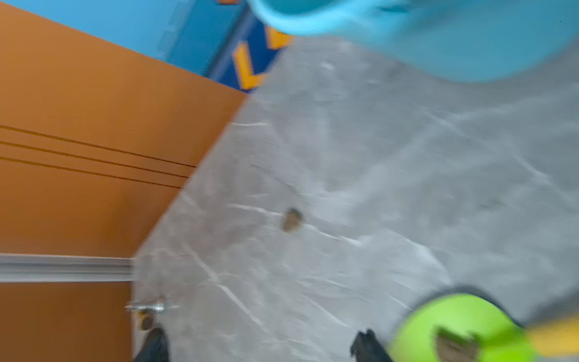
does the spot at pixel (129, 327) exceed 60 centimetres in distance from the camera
Yes.

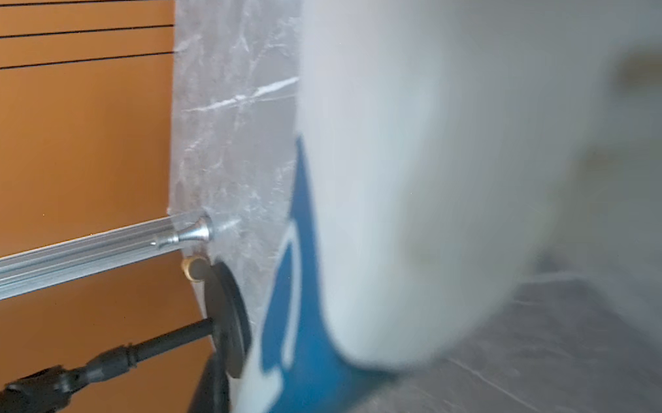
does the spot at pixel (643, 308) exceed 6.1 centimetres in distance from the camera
Yes.

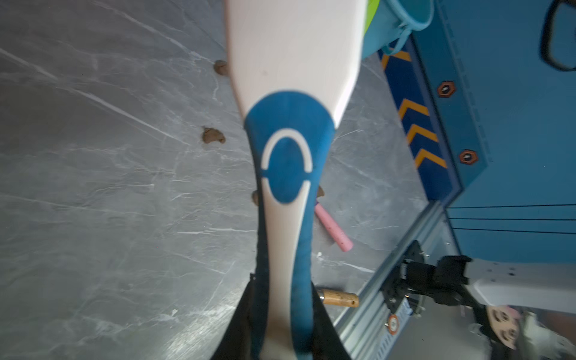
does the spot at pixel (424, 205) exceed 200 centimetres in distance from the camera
No.

